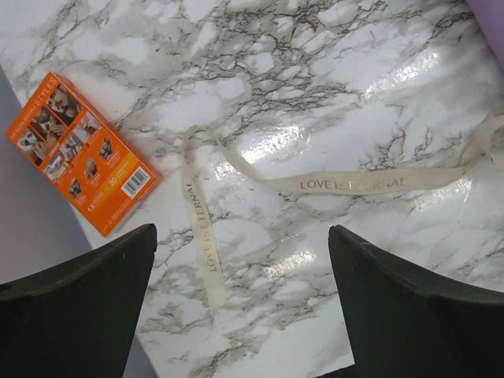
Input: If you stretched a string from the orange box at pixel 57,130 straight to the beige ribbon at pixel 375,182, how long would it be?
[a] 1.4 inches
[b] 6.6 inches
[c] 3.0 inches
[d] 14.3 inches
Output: d
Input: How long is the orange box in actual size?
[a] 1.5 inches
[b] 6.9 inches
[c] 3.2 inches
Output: b
